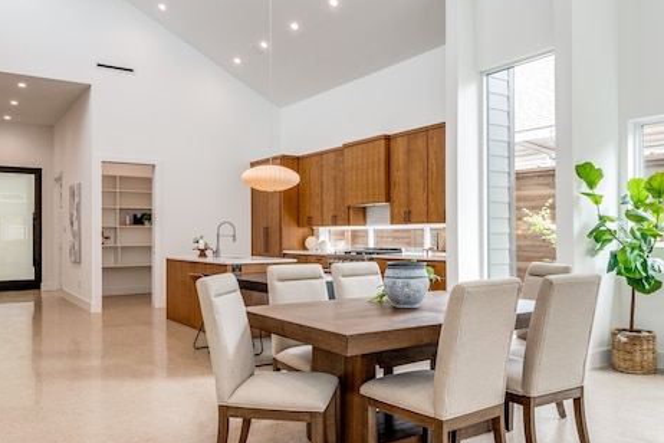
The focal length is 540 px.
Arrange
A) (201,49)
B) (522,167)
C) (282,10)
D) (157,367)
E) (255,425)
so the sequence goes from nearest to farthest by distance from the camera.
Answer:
(255,425) → (157,367) → (522,167) → (282,10) → (201,49)

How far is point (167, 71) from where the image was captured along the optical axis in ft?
28.3

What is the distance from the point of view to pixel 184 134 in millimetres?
8777

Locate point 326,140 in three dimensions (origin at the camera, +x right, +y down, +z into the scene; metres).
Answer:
(-0.09, -1.28, 8.73)

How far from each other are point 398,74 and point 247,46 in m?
2.40

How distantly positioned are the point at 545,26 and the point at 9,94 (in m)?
7.62

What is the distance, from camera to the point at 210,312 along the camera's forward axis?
2397 mm

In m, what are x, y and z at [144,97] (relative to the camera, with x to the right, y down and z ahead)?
(-2.92, -1.93, 8.37)

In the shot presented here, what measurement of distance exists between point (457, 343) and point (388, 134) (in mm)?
5358

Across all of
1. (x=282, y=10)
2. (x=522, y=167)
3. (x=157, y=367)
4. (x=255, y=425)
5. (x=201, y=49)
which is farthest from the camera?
(x=201, y=49)

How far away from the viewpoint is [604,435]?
3159 millimetres

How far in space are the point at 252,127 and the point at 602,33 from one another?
585 centimetres

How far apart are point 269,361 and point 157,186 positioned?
14.8ft

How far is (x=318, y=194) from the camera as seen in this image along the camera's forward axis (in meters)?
8.42

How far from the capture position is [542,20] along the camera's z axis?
17.4ft

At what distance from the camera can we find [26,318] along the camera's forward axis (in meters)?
7.06

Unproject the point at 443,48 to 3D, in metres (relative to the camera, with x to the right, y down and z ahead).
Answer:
(1.35, -2.11, 6.86)

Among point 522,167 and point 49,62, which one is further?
point 49,62

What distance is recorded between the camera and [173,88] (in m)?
8.68

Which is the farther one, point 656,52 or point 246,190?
point 246,190

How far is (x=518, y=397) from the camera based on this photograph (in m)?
2.61

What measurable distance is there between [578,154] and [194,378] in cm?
368

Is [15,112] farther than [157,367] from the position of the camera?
Yes
